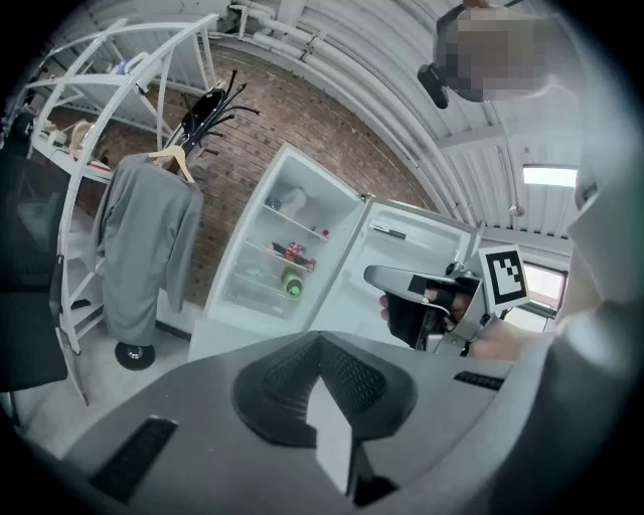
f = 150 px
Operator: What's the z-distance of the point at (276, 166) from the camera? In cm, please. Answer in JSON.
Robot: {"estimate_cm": 54.7}
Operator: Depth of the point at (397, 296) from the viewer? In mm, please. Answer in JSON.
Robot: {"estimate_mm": 153}
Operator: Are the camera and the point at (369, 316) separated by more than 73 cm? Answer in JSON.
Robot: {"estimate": false}
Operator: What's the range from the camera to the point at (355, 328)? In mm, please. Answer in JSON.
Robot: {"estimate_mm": 569}
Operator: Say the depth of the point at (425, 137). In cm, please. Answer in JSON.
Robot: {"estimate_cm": 103.4}
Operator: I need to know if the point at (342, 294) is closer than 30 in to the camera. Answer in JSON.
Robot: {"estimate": true}
